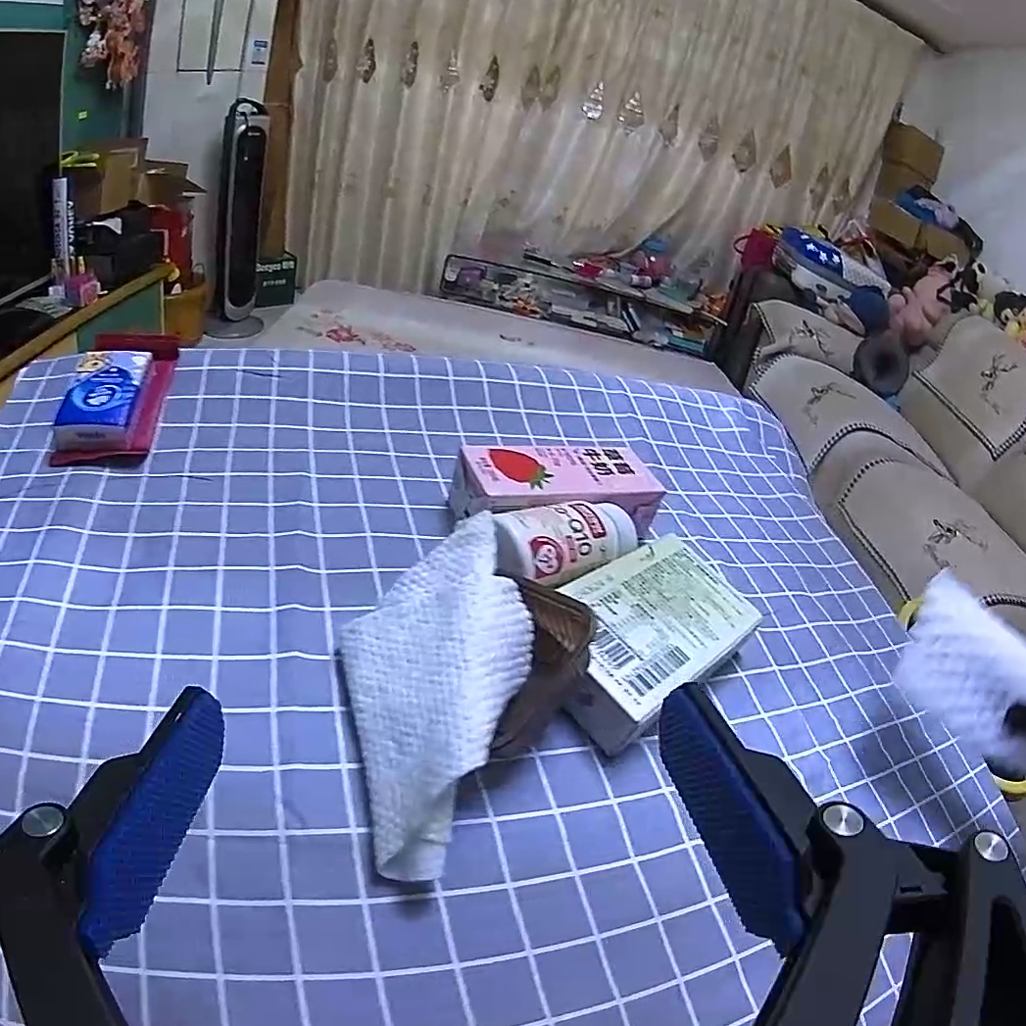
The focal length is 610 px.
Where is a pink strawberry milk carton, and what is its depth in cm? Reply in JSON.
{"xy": [553, 475], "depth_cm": 33.0}
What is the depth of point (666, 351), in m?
2.357
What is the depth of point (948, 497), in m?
1.126
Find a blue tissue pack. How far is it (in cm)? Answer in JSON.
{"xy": [102, 397], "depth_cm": 33.3}
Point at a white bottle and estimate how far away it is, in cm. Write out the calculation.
Position in the image: (562, 539)
Endpoints: (561, 504), (572, 580)
Apparent size = √((572 − 561)² + (580 − 504)²) = 77 px
Physical size ≈ 3.7 cm
Depth = focal length × physical size ÷ apparent size = 610 × 3.7 ÷ 77 = 29.3 cm
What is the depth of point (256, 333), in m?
2.177
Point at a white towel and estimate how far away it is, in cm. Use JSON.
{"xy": [440, 666], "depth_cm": 21.0}
